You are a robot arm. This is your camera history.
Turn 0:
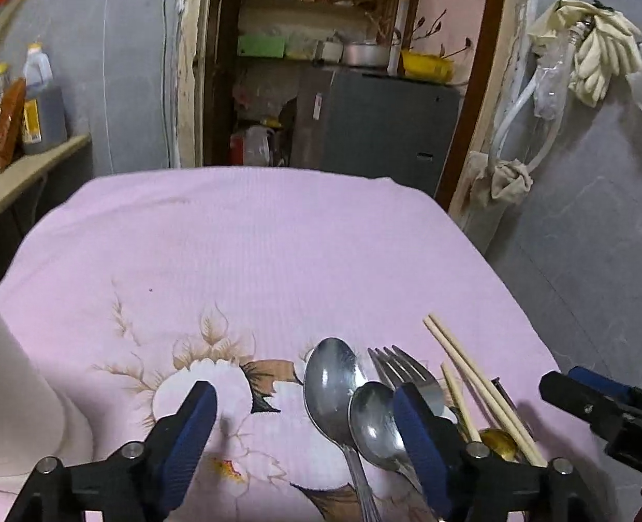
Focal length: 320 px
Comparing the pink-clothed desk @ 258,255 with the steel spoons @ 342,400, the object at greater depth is the pink-clothed desk.
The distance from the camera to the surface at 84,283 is 18 centimeters.
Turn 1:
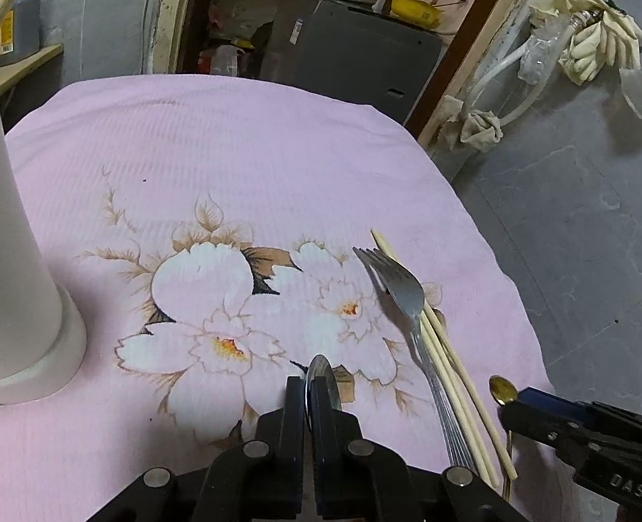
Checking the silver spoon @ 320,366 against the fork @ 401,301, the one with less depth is the silver spoon.
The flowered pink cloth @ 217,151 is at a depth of 23 centimeters.
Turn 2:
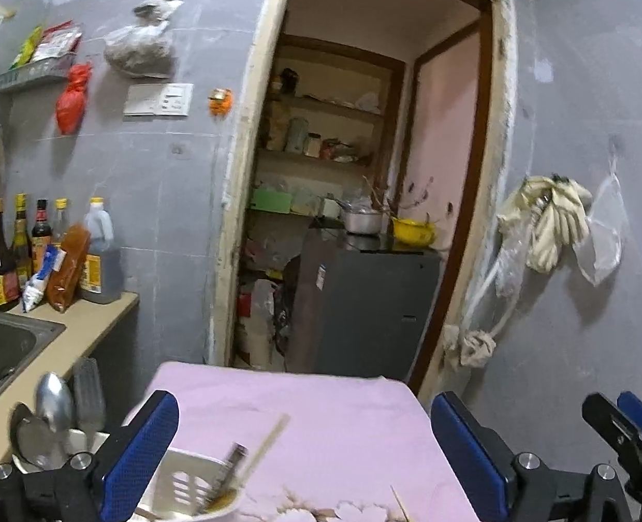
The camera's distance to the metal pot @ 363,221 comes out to 150 centimeters.
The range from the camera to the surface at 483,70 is 84 centimeters.
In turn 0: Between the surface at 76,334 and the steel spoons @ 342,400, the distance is 16 centimeters.
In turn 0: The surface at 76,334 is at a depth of 15 centimeters.
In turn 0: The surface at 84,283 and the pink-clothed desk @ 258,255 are 13 centimeters apart.
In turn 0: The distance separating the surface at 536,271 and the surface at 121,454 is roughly 85 centimeters.
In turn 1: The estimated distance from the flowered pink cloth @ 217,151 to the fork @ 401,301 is 17 centimeters.
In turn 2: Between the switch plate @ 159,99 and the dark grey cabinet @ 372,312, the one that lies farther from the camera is the dark grey cabinet.
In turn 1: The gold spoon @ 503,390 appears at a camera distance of 17 centimeters.
